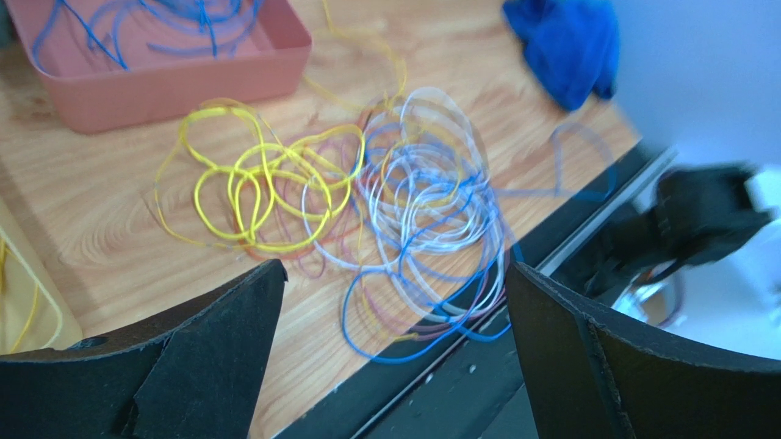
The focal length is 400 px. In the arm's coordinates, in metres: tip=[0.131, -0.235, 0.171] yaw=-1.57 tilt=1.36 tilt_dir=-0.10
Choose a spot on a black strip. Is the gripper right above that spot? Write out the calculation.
Black strip: pixel (343, 412)
Where the gripper would land: (297, 342)
Gap right in the image ≈ 0.040 m
Gap up in the image ≈ -0.045 m
Image right, in the arm's axes = (cos(yaw), sin(yaw)) = (cos(-1.57), sin(-1.57)) = (0.001, -1.000)
Image up, in the arm's axes = (-sin(yaw), cos(yaw)) = (1.000, 0.001)
Move = gap right × image right + gap up × image up = 0.040 × (0.001, -1.000) + (-0.045) × (1.000, 0.001) = (-0.045, -0.040) m
Target = tip + move = (0.131, -0.235) + (-0.045, -0.040) = (0.086, -0.275) m
Length of the move = √((-0.045)² + (-0.040)²) = 0.060 m
Lined up (within 0.02 m)? 0.060 ≥ 0.02, so no
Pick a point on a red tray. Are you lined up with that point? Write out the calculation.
Red tray: pixel (107, 96)
Where the gripper would land: (297, 342)
Gap right in the image ≈ -0.150 m
Gap up in the image ≈ 0.134 m
Image right, in the arm's axes = (cos(yaw), sin(yaw)) = (cos(-1.57), sin(-1.57)) = (0.001, -1.000)
Image up, in the arm's axes = (-sin(yaw), cos(yaw)) = (1.000, 0.001)
Move = gap right × image right + gap up × image up = -0.150 × (0.001, -1.000) + 0.134 × (1.000, 0.001) = (0.134, 0.150) m
Target = tip + move = (0.131, -0.235) + (0.134, 0.150) = (0.265, -0.085) m
Length of the move = √(0.134² + 0.150²) = 0.201 m
Lined up (within 0.02 m)? 0.201 ≥ 0.02, so no
